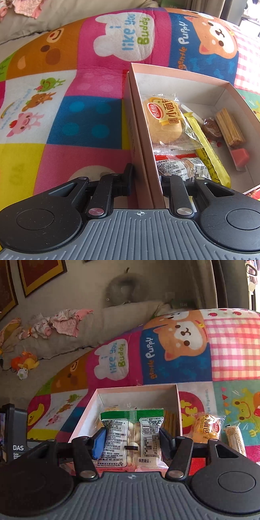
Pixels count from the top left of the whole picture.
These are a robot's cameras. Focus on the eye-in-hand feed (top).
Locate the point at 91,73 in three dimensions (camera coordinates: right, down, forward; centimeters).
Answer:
(-8.1, -11.6, 28.7)

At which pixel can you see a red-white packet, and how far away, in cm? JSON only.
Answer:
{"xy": [181, 165], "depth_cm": 15.8}

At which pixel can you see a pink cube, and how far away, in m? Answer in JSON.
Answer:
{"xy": [240, 157], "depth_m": 0.179}

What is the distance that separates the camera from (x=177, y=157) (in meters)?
0.179

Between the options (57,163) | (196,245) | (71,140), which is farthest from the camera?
(71,140)

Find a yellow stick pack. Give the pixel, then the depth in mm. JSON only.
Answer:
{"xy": [209, 152], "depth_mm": 177}

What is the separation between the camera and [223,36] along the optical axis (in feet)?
0.905

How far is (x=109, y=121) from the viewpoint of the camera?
0.210 m

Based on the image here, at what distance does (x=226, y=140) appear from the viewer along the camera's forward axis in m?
0.204

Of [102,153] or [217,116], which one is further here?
[217,116]

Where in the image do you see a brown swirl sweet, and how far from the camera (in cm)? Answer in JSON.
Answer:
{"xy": [211, 127], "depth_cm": 22.1}

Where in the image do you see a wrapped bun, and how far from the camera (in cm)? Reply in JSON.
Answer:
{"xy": [164, 124], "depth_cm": 18.0}

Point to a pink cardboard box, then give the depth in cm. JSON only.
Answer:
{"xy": [143, 124], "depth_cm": 12.4}

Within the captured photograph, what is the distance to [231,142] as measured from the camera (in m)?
0.196

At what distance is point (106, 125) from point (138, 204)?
112mm

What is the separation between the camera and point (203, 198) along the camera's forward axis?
0.068 m

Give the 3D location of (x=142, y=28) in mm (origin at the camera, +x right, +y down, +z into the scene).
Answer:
(23, -217, 268)

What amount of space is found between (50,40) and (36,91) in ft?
0.404

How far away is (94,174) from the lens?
15.9cm

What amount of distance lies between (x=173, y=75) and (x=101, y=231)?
225 millimetres

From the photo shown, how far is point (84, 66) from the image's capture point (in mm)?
291

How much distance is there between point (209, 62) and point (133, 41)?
0.612ft

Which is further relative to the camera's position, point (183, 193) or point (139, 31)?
point (139, 31)
